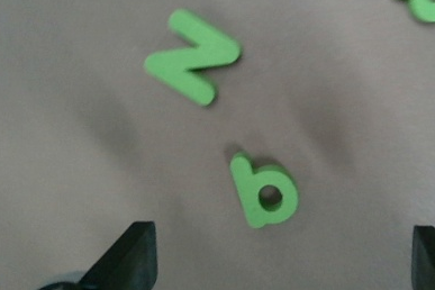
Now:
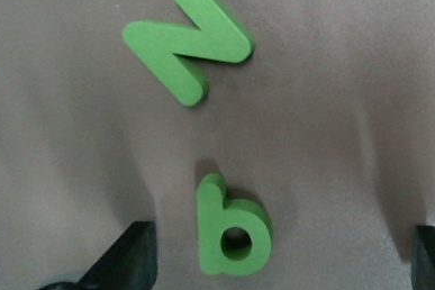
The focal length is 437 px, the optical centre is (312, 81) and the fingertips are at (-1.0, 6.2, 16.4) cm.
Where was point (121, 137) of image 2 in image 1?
[163, 144]
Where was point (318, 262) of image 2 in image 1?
[338, 198]
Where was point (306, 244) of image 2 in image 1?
[324, 187]
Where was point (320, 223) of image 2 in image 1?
[330, 166]
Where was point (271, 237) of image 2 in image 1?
[296, 187]
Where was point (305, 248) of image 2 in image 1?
[324, 190]
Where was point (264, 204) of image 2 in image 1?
[283, 164]
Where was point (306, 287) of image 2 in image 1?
[333, 219]
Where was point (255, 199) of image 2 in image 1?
[276, 162]
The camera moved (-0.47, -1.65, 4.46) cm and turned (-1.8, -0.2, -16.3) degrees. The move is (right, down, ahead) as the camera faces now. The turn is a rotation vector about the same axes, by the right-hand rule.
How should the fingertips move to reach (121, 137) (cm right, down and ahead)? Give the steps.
In image 1: (163, 144)
Lens distortion: small
Without the rotation = (163, 144) rotated by (1.8, 0.2, 16.3) degrees = (155, 86)
Shift in y = 86 - 137 = -51 px
Pixels from centre = 86 - 81 = 5 px
Depth = (focal length · move down - pixels from centre · move ahead) / shift = (437 · (-1.65) - 5 · 4.46) / (-51) = (-721.05 - 22.3) / (-51) = -743.35 / (-51) = 14.6 cm
Right of the camera = (x - centre x) · depth / focal length = (121 - 312) · 14.6 / 437 = -6.4 cm
Down from the camera = (y - centre y) · depth / focal length = (137 - 81) · 14.6 / 437 = 1.9 cm
From the fingertips = (right, down, depth) - fingertips = (-6.4, 1.9, 14.6) - (-1.0, 6.2, 16.4) = (-5.4, -4.3, -1.8) cm
If I closed now, would that point be between the fingertips? no
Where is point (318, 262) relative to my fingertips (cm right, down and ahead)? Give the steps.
In image 1: (338, 198)
Lens distortion: small
Without the rotation = (338, 198) rotated by (1.8, 0.2, 16.3) degrees = (308, 186)
Shift in y = 186 - 262 = -76 px
Pixels from centre = 186 - 81 = 105 px
Depth = (focal length · move down - pixels from centre · move ahead) / shift = (437 · (-1.65) - 105 · 4.46) / (-76) = (-721.05 - 468.3) / (-76) = -1189.35 / (-76) = 15.6 cm
Right of the camera = (x - centre x) · depth / focal length = (318 - 312) · 15.6 / 437 = 0.2 cm
Down from the camera = (y - centre y) · depth / focal length = (262 - 81) · 15.6 / 437 = 6.5 cm
From the fingertips = (right, down, depth) - fingertips = (0.2, 6.5, 15.6) - (-1.0, 6.2, 16.4) = (1.2, 0.3, -0.8) cm
If I closed now, would that point be between the fingertips? yes
